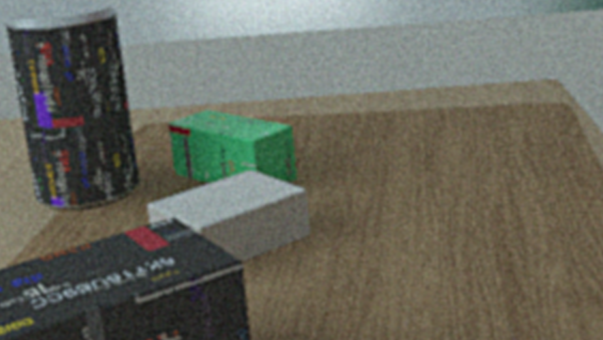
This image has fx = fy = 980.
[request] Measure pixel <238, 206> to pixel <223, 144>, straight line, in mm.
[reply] 106 mm
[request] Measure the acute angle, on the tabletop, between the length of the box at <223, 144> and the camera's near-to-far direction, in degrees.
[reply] 44°
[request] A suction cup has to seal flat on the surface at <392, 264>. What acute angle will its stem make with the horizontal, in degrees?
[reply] 90°
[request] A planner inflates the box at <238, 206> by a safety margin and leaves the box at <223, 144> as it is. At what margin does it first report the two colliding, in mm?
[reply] 27 mm
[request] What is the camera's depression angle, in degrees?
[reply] 19°
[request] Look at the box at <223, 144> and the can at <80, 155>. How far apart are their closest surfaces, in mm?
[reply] 25 mm
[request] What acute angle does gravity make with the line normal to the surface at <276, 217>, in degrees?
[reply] 90°
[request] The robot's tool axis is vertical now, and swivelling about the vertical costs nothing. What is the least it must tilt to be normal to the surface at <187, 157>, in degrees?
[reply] 90°
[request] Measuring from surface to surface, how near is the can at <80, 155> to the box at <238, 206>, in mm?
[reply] 83 mm
